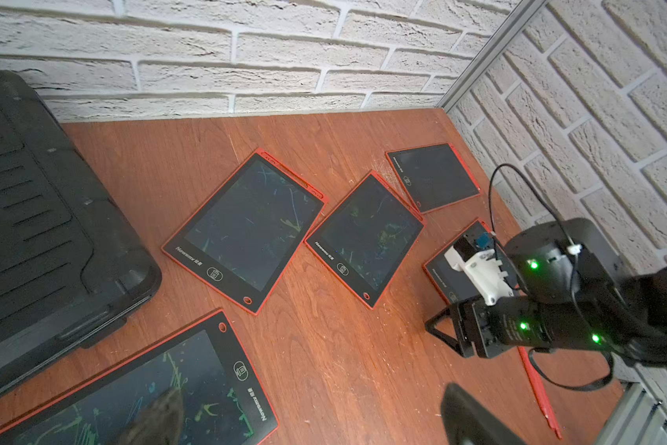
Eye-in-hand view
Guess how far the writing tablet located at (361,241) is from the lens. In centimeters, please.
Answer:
44.0 cm
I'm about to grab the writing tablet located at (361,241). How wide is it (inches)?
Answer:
5.6 in
